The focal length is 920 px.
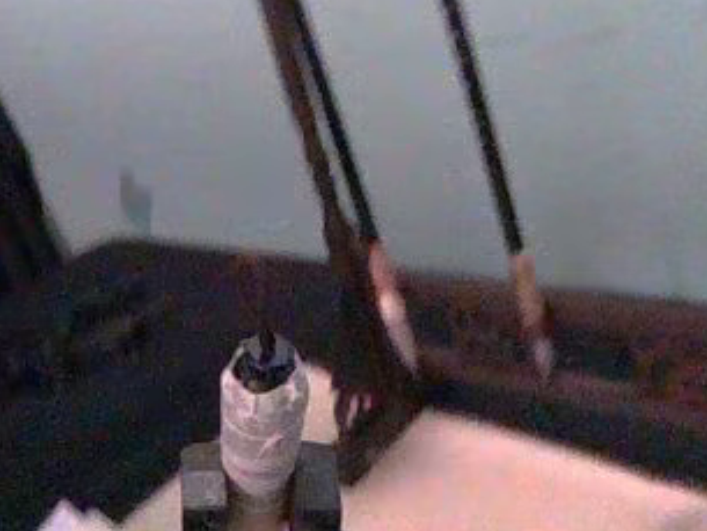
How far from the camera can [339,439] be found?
0.52 meters

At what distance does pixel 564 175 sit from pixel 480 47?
3.76 inches

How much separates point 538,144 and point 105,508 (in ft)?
1.16

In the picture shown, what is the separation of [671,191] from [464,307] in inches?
6.64

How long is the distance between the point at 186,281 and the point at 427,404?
13.29 inches

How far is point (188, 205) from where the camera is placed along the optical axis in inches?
34.81

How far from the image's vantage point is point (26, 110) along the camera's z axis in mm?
987

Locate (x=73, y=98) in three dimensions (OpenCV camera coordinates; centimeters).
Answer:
(-29.1, -17.3, 91.1)

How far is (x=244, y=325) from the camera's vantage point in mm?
720

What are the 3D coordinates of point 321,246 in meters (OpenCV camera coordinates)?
(-0.029, -0.016, 0.787)

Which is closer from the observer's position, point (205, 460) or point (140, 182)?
point (205, 460)

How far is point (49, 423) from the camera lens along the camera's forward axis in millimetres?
675

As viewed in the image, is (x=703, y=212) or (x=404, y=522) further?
(x=703, y=212)

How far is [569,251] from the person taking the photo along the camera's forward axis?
62.3 cm

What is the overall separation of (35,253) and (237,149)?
0.42 m

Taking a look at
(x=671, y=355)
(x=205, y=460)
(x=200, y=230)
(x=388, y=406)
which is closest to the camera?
(x=205, y=460)

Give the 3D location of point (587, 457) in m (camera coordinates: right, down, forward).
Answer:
(0.114, 0.095, 0.488)

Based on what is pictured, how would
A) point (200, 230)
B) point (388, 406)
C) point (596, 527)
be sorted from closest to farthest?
point (596, 527), point (388, 406), point (200, 230)

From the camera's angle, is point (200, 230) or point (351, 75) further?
point (200, 230)

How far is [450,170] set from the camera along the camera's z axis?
0.65m

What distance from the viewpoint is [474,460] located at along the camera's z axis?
20.17 inches

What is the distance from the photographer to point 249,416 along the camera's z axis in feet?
0.47

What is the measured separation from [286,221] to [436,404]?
11.29 inches
